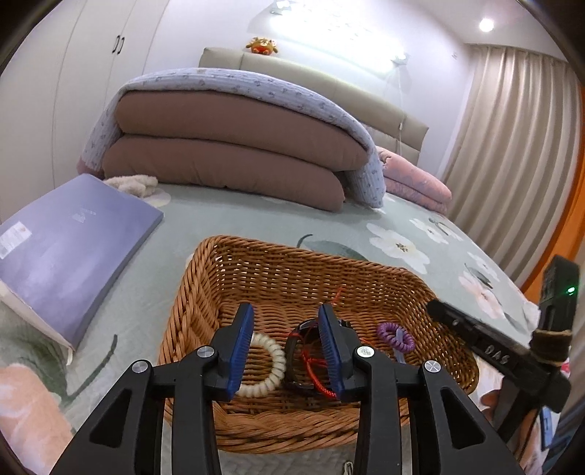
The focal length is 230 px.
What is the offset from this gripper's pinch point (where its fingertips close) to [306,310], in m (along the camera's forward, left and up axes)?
(0.115, -0.020, -0.032)

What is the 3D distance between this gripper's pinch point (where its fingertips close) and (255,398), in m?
0.088

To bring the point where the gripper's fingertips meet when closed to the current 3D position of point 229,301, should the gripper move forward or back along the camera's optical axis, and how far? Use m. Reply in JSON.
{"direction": "forward", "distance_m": 0.095}

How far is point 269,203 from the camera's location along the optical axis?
0.499 meters

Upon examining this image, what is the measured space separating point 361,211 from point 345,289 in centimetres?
46.3

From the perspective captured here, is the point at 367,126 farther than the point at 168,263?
Yes

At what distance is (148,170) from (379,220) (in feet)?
2.098

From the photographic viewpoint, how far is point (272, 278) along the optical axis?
240mm

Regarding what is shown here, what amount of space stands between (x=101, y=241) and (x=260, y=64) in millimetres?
1513

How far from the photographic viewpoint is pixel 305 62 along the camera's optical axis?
1.256 meters

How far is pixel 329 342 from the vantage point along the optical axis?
8.9 centimetres

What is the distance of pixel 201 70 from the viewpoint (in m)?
0.341

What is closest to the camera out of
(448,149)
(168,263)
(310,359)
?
(310,359)

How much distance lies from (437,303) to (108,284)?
1.121 ft

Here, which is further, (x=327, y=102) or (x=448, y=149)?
(x=448, y=149)

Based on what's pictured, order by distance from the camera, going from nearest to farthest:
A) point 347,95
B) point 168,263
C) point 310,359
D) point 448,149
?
1. point 310,359
2. point 168,263
3. point 347,95
4. point 448,149

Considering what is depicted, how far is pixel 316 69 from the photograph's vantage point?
1.229 metres

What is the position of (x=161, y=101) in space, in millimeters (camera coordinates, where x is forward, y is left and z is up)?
(337, 262, 309)

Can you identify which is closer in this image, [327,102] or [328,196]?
[327,102]

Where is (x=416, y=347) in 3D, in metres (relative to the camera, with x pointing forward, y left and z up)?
(0.230, -0.161, -0.122)

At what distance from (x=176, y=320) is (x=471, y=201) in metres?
2.183

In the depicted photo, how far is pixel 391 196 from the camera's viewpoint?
43.31 inches

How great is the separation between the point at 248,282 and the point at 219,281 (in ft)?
0.104

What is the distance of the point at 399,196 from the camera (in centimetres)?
116.3

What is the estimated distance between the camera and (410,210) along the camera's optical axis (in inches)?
37.99

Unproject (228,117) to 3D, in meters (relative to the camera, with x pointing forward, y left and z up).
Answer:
(0.401, 0.125, 0.278)

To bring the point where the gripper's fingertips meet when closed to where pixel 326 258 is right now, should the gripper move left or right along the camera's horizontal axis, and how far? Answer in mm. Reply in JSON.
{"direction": "right", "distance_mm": 43}
